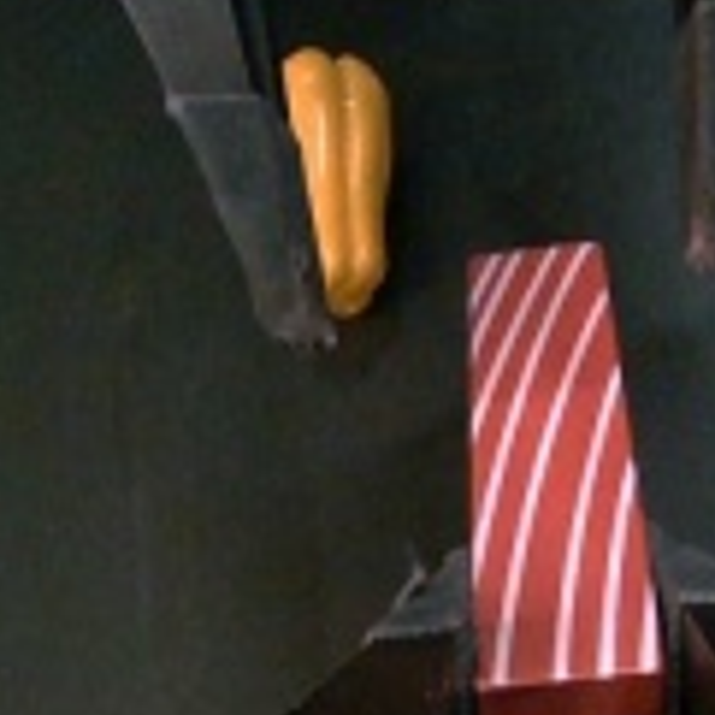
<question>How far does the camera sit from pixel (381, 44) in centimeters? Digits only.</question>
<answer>33.7</answer>
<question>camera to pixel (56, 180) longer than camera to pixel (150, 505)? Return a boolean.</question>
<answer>true</answer>
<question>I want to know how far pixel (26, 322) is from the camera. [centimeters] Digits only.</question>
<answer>35.5</answer>
